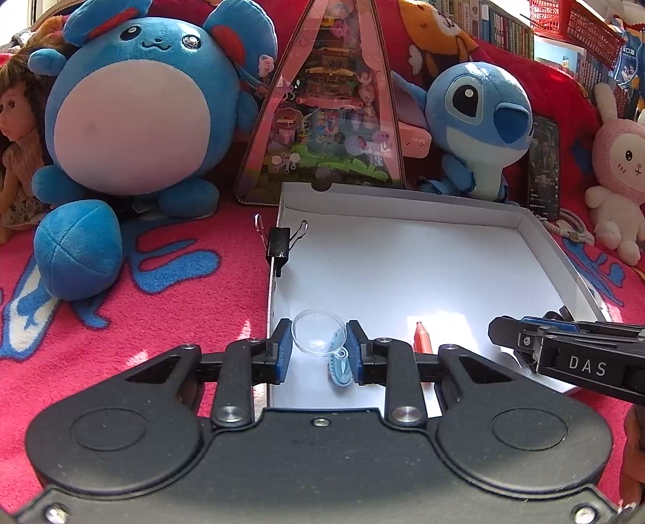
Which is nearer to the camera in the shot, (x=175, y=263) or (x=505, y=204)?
(x=175, y=263)

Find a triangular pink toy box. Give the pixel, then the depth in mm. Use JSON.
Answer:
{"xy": [335, 117], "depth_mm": 265}

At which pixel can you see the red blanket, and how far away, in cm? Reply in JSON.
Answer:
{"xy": [169, 290], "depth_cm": 20.2}

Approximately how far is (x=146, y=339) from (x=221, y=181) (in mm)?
185

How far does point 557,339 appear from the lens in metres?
0.113

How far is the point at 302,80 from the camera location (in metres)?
0.238

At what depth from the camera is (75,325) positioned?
161 millimetres

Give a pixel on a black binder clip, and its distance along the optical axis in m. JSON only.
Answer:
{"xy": [280, 246], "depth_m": 0.203}

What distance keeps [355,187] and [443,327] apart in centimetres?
15.3

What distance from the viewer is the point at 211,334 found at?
0.599 ft

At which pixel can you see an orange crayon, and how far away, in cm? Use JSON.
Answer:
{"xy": [421, 341], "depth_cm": 18.4}

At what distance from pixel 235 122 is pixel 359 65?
126mm

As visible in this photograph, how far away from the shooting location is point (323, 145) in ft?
0.918

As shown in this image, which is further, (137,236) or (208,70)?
(137,236)

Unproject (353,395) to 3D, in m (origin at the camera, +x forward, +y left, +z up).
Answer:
(0.163, -0.019, -0.083)

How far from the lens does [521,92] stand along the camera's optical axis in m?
0.233

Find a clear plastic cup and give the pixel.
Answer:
(317, 333)

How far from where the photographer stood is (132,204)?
25.9 cm

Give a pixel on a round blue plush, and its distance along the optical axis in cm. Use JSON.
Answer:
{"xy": [133, 109], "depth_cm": 18.2}

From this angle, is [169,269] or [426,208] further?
[426,208]

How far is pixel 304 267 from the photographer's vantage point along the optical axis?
0.775ft

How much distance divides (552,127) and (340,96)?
364 millimetres

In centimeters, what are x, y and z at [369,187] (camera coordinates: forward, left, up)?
(28.5, -4.7, 6.5)
